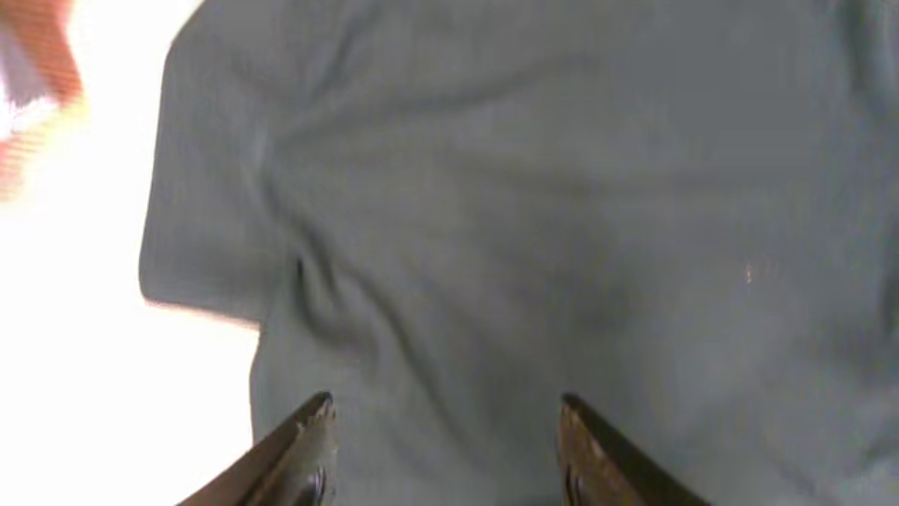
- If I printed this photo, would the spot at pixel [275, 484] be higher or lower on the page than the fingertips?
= lower
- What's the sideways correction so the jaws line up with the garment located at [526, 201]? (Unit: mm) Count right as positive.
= 43
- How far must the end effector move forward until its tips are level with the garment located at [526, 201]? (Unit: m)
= 0.173
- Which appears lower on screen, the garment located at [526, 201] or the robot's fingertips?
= the robot's fingertips
